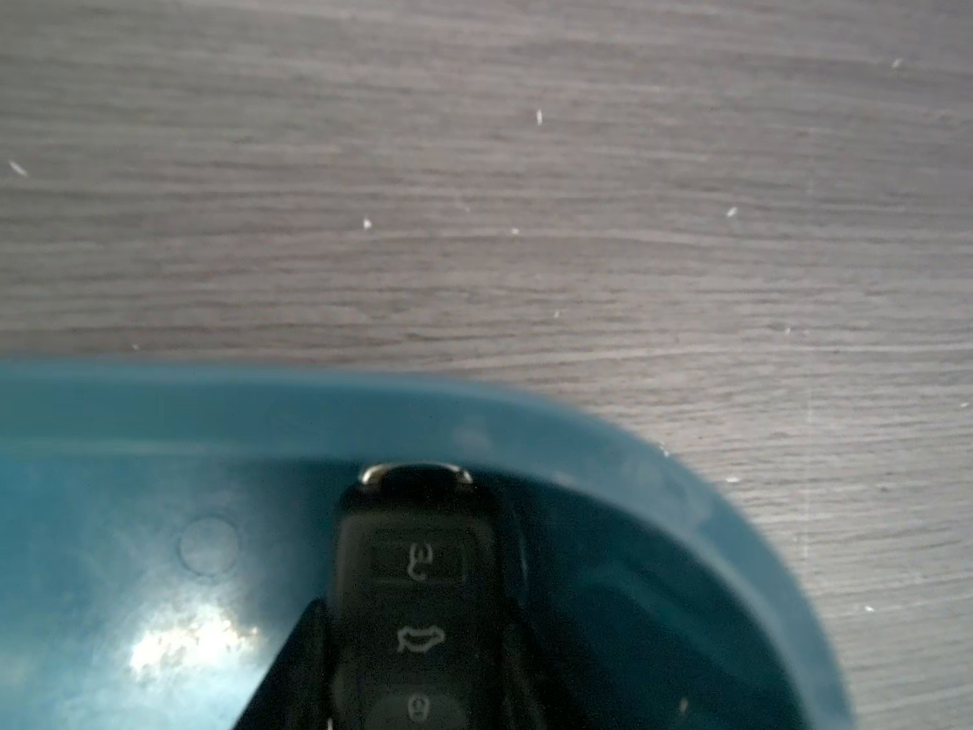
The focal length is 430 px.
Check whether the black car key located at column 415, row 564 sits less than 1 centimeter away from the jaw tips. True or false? False.
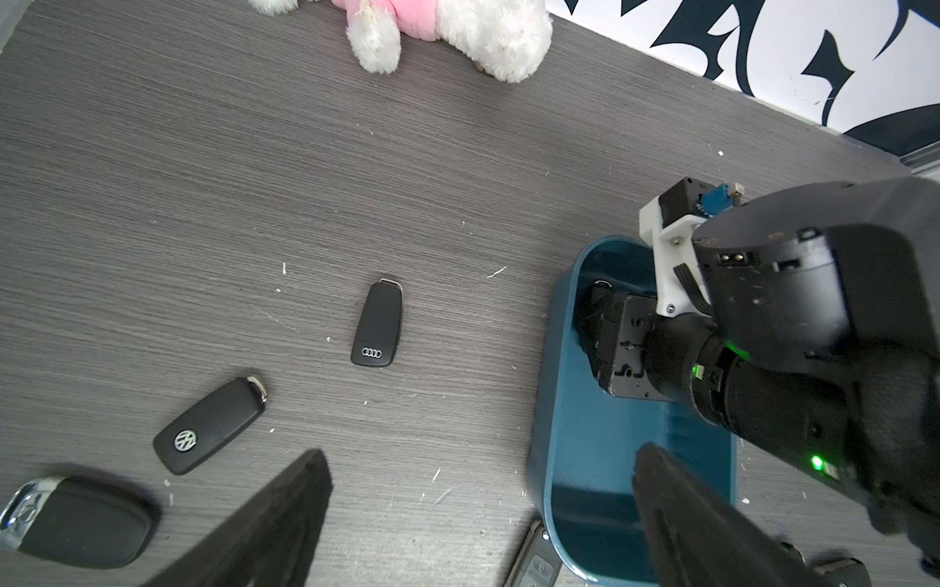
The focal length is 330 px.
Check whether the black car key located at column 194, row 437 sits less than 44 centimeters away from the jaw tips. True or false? True.
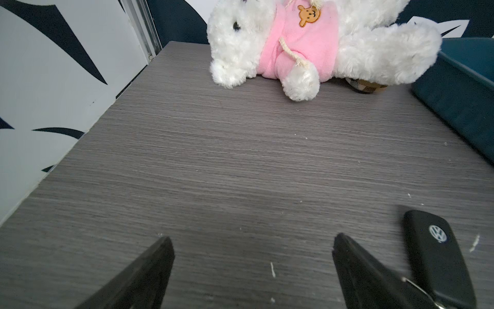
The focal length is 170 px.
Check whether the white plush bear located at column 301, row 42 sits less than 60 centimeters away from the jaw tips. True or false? True.
